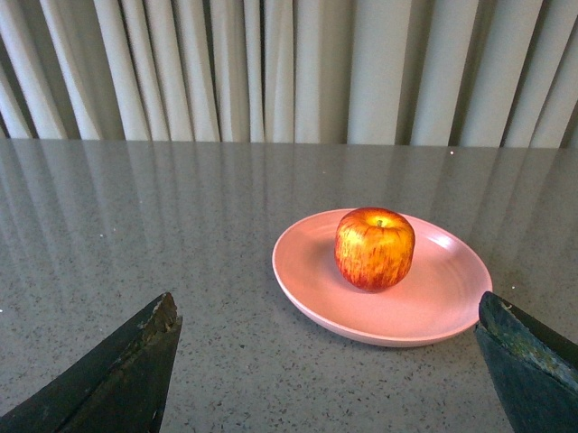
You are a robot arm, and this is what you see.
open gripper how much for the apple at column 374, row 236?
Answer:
Around 6.6 centimetres.
